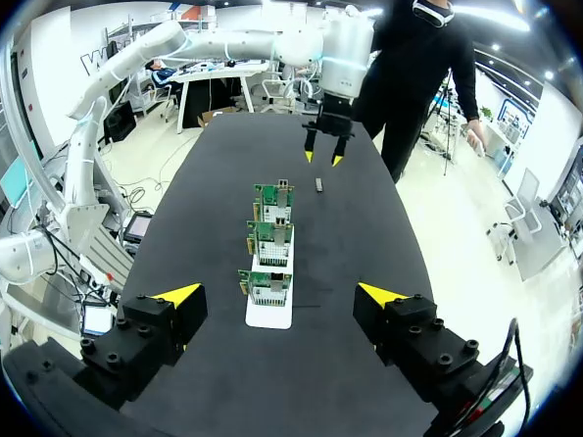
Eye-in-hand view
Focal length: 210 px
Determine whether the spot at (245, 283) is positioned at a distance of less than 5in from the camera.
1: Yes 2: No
2: No
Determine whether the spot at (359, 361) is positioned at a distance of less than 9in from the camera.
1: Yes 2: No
2: No
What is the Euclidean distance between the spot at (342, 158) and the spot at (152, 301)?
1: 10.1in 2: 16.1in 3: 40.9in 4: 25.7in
4: 25.7in
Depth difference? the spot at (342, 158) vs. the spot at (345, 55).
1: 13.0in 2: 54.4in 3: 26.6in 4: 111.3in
1: 13.0in
